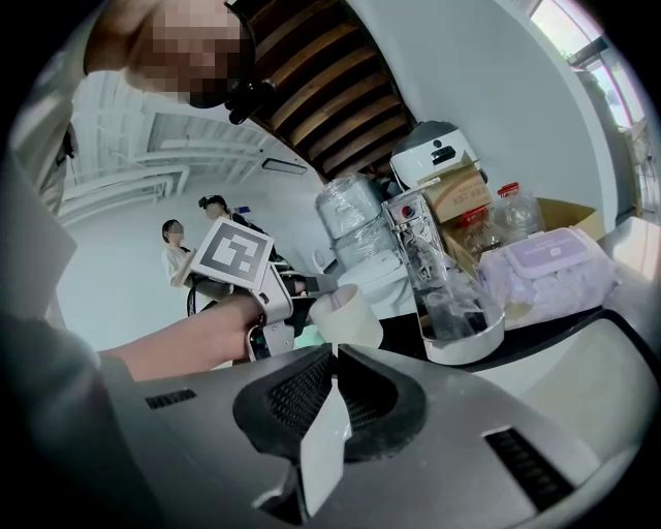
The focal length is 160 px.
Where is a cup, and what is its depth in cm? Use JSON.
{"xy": [348, 317], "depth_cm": 19.6}
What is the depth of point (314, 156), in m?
1.68
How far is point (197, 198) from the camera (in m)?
1.68
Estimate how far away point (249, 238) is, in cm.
14.7
